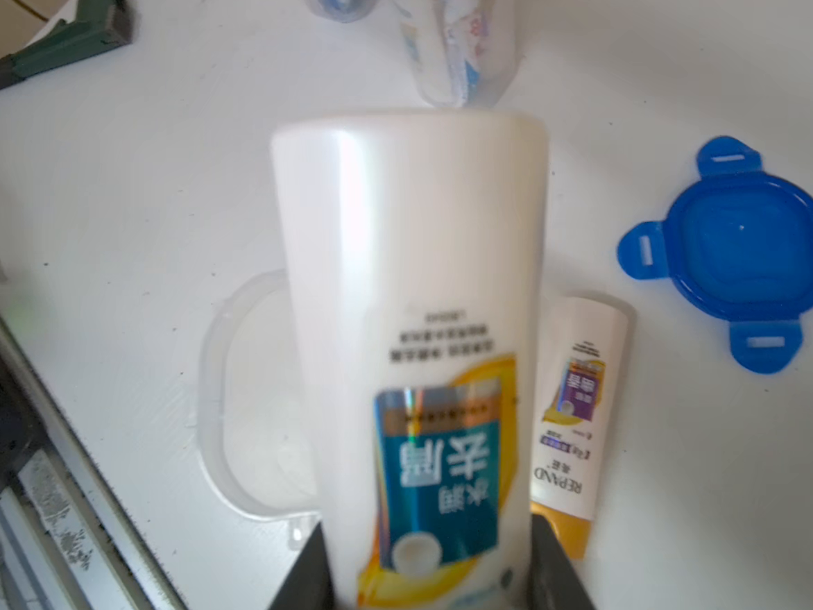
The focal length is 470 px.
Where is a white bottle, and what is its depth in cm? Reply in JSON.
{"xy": [416, 276], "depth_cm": 6.9}
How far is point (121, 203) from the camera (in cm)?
37.1
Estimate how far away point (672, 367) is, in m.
0.256
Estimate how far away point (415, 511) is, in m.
0.074
